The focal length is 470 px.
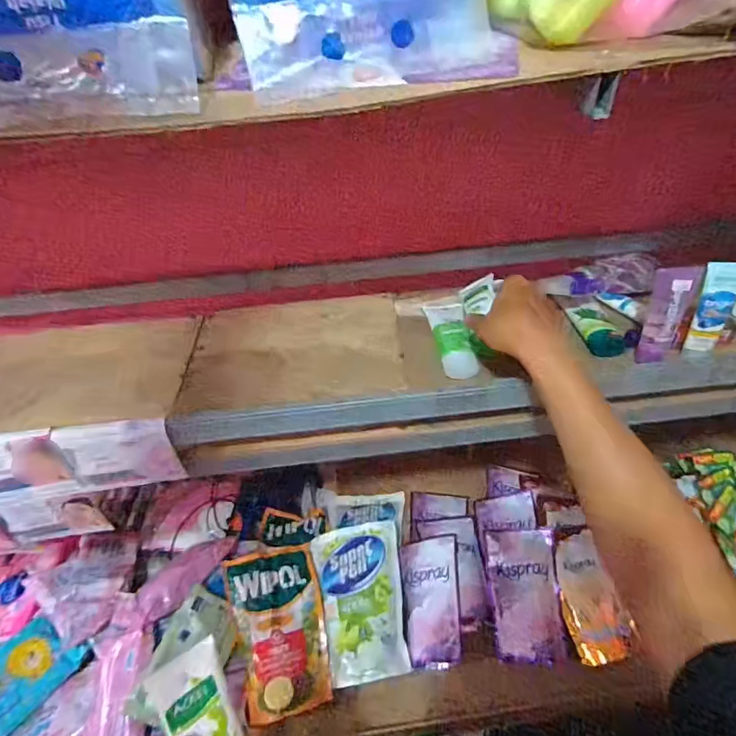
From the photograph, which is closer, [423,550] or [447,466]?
[423,550]

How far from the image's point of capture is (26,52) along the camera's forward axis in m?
0.338

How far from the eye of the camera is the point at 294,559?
799 mm

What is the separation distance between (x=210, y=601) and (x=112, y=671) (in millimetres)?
152

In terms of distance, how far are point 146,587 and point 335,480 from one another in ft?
1.234

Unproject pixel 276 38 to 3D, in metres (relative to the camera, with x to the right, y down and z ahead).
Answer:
(-0.067, -0.246, 0.359)

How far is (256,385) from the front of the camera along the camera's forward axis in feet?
2.123

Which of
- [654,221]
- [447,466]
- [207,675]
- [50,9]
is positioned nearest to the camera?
[50,9]

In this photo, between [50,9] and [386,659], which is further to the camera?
[386,659]

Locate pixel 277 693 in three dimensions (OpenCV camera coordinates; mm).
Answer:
(-128, 468, 681)

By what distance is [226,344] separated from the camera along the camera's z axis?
0.717 metres

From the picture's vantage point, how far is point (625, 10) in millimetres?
361

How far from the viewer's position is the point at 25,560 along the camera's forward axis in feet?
2.839

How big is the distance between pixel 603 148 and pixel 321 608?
84.5 centimetres

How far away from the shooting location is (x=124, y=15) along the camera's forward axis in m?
0.347

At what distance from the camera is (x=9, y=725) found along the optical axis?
0.697m

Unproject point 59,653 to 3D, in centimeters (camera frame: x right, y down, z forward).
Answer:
(-47.0, 43.8, 74.6)

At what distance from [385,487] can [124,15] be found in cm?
84.6

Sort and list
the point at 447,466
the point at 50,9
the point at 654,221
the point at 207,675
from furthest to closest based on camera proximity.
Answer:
the point at 447,466, the point at 654,221, the point at 207,675, the point at 50,9

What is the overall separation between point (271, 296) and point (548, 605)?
67.5cm

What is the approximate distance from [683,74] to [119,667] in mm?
1152

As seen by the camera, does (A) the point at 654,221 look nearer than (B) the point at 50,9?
No

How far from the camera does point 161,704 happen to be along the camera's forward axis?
1.297 feet
